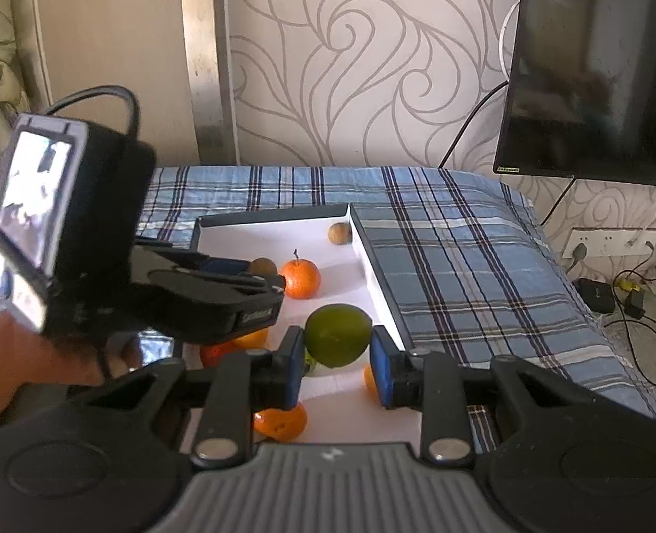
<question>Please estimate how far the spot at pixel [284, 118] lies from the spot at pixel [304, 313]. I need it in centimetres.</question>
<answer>41.5 centimetres.</answer>
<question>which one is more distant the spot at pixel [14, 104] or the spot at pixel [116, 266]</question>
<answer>The spot at pixel [14, 104].</answer>
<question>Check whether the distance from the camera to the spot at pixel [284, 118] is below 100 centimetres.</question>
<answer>Yes.</answer>
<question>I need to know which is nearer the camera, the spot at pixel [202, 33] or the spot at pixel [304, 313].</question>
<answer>The spot at pixel [304, 313].</answer>
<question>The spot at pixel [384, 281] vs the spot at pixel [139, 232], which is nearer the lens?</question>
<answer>The spot at pixel [384, 281].</answer>
